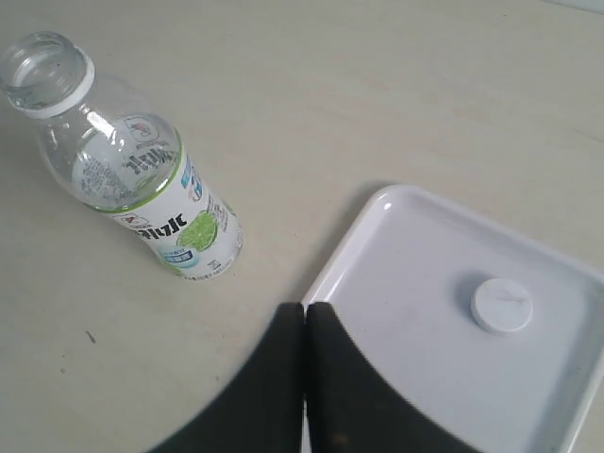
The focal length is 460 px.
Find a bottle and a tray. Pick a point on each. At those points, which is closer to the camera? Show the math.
Bottle: pixel (109, 150), depth ≈ 25.2 cm
Tray: pixel (401, 278), depth ≈ 36.6 cm
Depths: 25.2 < 36.6
Closer: bottle
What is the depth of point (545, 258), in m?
0.35
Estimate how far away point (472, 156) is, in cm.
40.7
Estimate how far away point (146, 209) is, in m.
0.28
